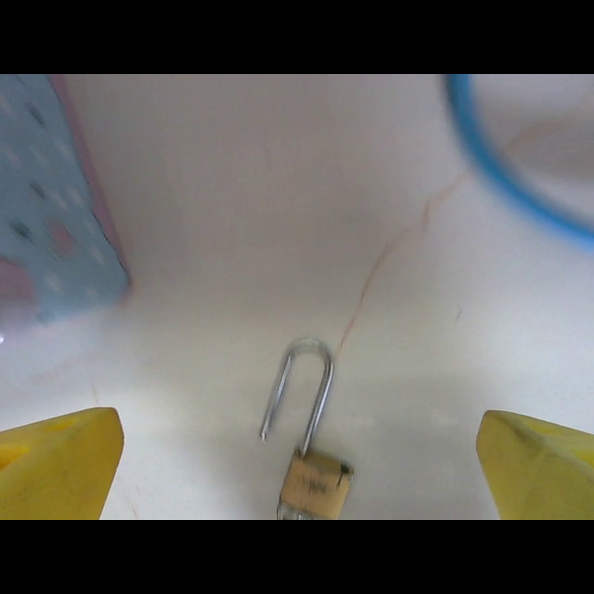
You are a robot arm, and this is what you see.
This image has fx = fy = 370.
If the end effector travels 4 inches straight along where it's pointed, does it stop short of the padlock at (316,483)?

No

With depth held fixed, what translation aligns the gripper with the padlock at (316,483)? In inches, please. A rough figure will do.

0 inches right, 3 inches down

